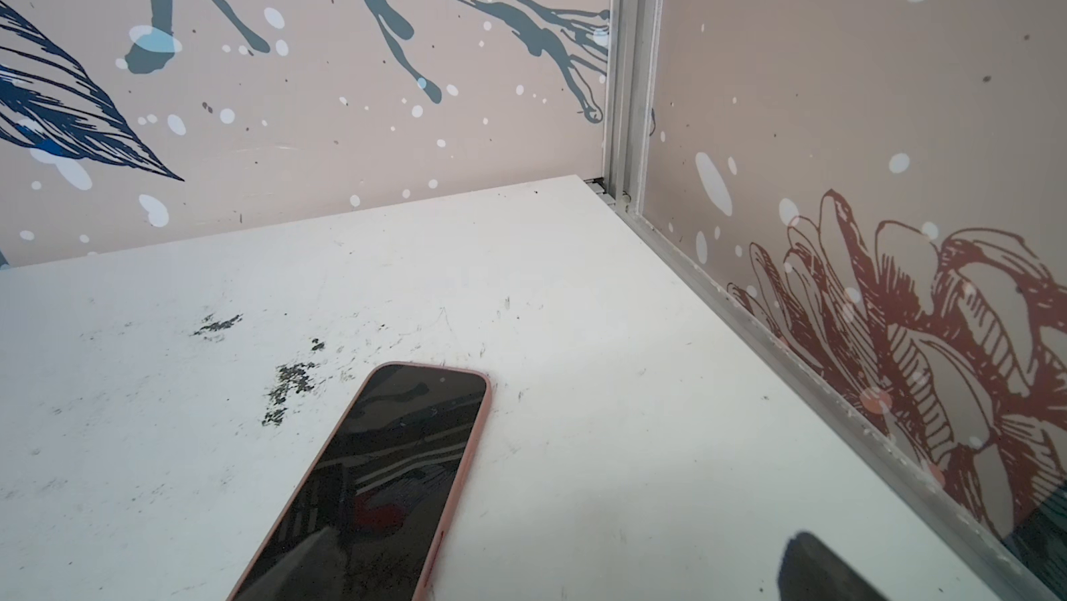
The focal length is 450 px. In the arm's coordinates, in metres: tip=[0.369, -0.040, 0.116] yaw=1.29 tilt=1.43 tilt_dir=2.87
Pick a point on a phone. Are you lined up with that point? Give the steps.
Phone: at (400, 494)
Going straight down, the gripper lands: below the image
Gap right in the image ≈ -0.074 m
Gap up in the image ≈ 0.076 m
Image right, in the arm's axes = (cos(yaw), sin(yaw)) = (cos(1.29), sin(1.29)) = (0.277, 0.961)
Image up, in the arm's axes = (-sin(yaw), cos(yaw)) = (-0.961, 0.277)
Move = gap right × image right + gap up × image up = -0.074 × (0.277, 0.961) + 0.076 × (-0.961, 0.277) = (-0.094, -0.050) m
New position = tip + move = (0.369, -0.040) + (-0.094, -0.050) = (0.275, -0.090) m
Distance to move = √((-0.094)² + (-0.050)²) = 0.106 m
Lined up (within 0.02 m)? 0.106 ≥ 0.02, so no
